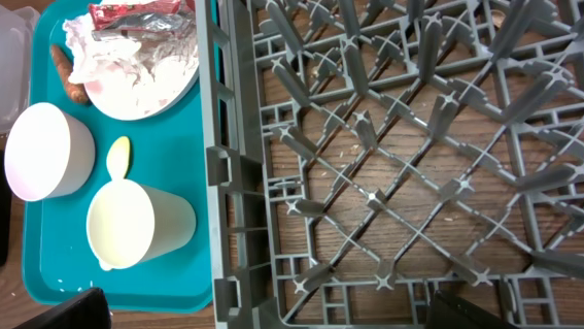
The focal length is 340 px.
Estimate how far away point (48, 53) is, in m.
0.482
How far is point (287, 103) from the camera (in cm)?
32.2
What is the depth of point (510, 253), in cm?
25.3
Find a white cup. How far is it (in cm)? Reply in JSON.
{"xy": [50, 149], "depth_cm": 44.5}
